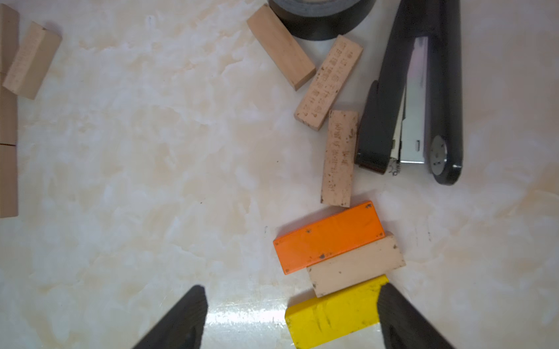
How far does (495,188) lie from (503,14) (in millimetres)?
135

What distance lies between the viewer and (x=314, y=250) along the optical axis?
0.188m

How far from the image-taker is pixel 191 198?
0.737 ft

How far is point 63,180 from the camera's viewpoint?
25.4cm

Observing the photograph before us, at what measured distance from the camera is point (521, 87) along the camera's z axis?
172 millimetres

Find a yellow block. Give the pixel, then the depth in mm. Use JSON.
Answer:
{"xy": [333, 318], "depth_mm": 181}

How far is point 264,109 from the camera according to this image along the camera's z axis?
0.214 m

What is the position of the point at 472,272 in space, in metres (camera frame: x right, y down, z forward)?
(0.156, 0.074, 0.176)

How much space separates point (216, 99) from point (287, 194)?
113 millimetres

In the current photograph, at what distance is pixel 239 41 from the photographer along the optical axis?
0.221 meters

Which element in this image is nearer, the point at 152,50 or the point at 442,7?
the point at 442,7

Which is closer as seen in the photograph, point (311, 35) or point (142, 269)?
point (311, 35)

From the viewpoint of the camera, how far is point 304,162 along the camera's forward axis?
205mm

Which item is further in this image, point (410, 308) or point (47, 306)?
point (47, 306)

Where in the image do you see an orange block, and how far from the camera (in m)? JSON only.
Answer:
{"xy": [328, 237], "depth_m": 0.186}

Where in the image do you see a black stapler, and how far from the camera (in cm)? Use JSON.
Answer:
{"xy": [419, 84], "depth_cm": 16.6}

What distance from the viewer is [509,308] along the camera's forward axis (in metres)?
0.170

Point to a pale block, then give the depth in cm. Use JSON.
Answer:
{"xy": [356, 266], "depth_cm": 18.0}

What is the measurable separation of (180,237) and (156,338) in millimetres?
169

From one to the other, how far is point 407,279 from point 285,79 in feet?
0.648

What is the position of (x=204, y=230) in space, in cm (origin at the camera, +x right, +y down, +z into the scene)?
(-7.3, 5.1, 22.1)
